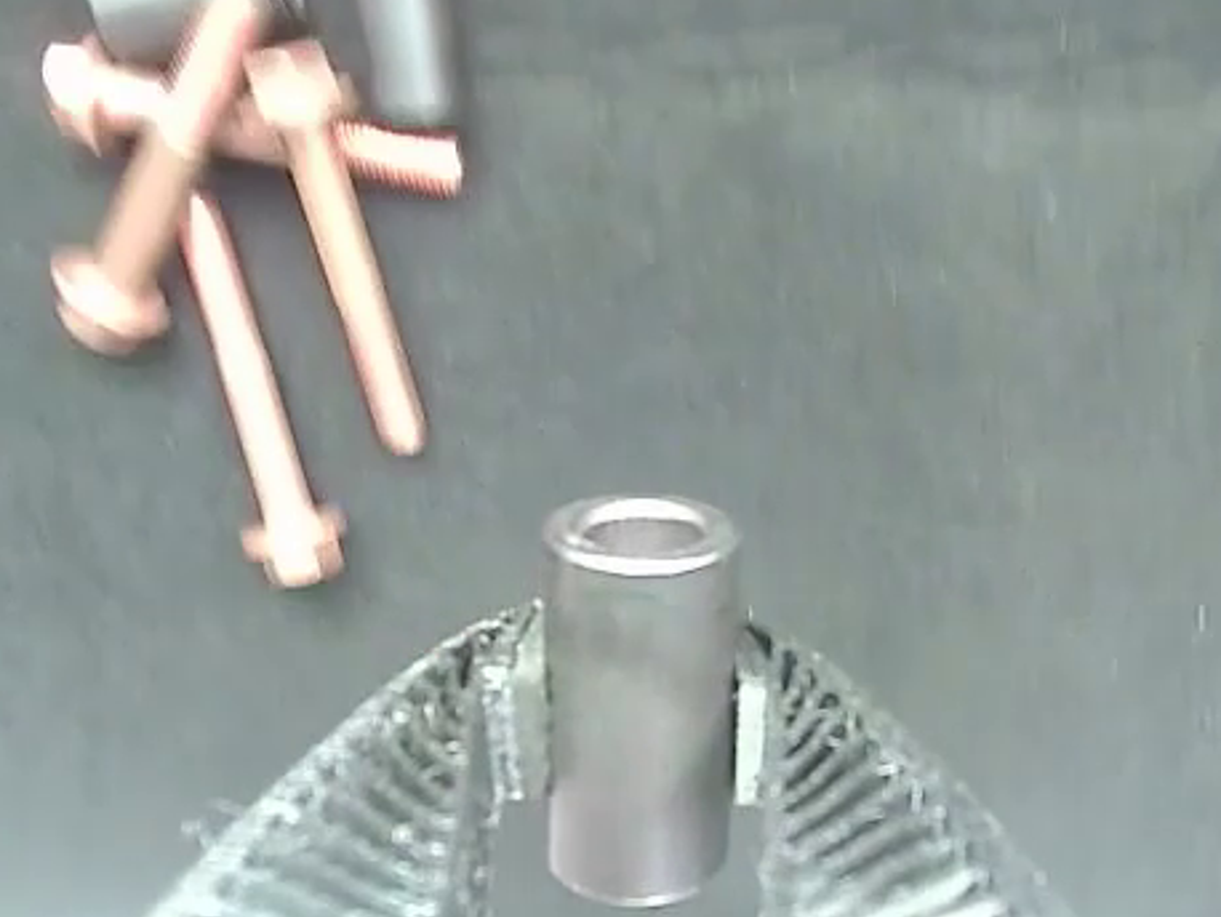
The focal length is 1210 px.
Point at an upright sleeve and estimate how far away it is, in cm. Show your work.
Location: (641, 774)
Endpoints: (551, 702), (737, 699)
Apparent span = √((737 − 551)² + (702 − 699)²) = 186 px
Physical span ≈ 1.8 cm
Depth = focal length × physical span ÷ apparent span = 1210 × 1.8 ÷ 186 = 11.7 cm
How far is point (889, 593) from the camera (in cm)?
25.7
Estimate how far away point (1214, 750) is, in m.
0.260
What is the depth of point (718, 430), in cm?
25.1
